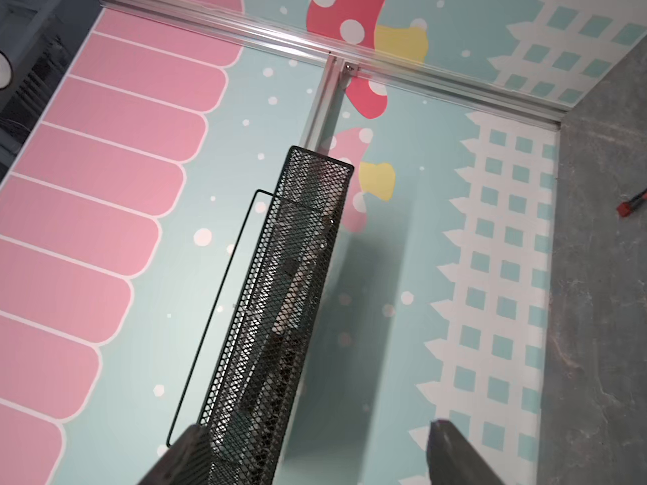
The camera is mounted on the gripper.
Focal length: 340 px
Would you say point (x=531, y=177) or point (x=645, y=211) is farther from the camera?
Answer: Point (x=531, y=177)
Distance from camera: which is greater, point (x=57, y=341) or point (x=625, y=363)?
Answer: Point (x=57, y=341)
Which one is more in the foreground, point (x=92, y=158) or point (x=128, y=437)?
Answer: Point (x=128, y=437)
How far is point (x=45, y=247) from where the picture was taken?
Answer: 54.1 cm
